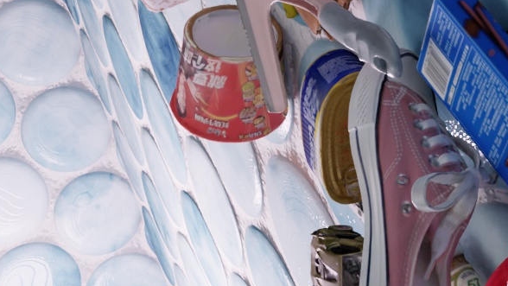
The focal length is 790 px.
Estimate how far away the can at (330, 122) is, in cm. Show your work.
Edges: (331, 41), (329, 198)
True size ≈ 14.4 cm
Size in the image = sqrt((331 - 329)^2 + (198 - 41)^2) = 157 px
Distance from the camera = focal length * true size / size in the image = 790 * 14.4 / 157 = 72.5 cm
